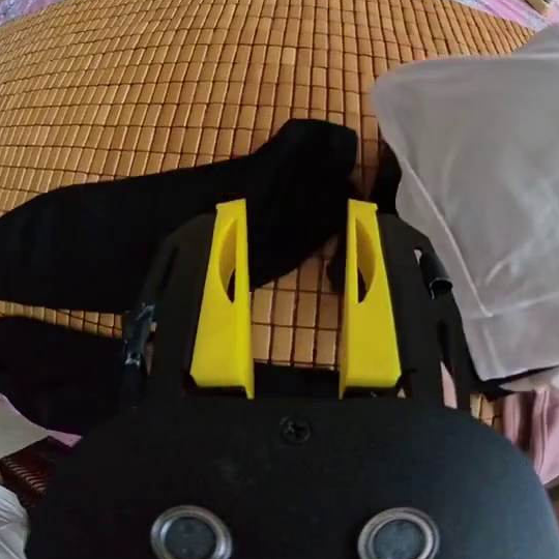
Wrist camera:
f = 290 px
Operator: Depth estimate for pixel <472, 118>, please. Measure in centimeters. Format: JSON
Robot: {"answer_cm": 14.3}
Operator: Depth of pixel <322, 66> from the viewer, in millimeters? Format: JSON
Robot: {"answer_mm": 317}
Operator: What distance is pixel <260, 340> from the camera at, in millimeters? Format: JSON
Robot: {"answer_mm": 302}
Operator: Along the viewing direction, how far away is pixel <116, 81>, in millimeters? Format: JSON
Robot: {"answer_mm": 333}
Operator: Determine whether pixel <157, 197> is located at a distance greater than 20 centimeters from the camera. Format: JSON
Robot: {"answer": true}
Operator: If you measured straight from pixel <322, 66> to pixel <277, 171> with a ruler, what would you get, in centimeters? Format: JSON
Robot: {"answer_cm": 17.8}
